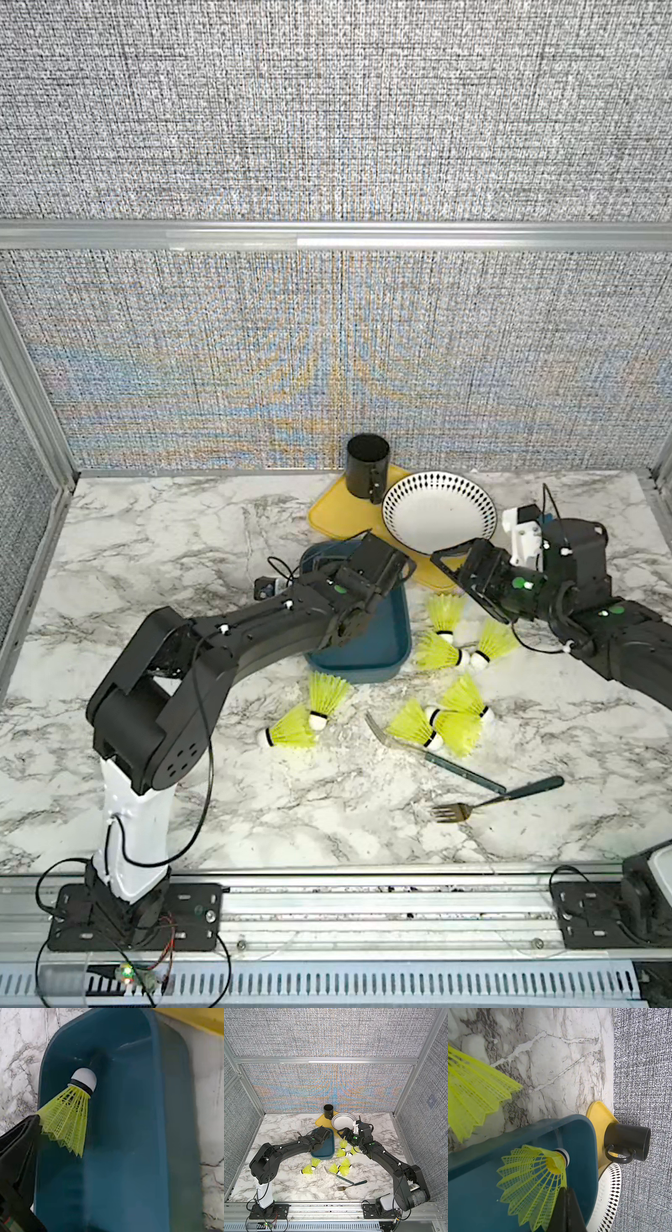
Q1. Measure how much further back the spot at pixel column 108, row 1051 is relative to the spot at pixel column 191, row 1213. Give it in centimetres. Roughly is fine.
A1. 10 cm

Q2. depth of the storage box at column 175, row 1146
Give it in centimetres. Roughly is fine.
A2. 23 cm

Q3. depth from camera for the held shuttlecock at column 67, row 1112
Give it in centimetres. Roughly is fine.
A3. 30 cm

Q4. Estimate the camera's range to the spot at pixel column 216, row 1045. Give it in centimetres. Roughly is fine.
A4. 27 cm

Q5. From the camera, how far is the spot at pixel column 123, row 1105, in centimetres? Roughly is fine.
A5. 33 cm

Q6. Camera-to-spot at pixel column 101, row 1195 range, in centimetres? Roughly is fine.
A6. 35 cm

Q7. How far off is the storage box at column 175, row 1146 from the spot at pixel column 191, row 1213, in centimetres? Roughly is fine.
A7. 5 cm

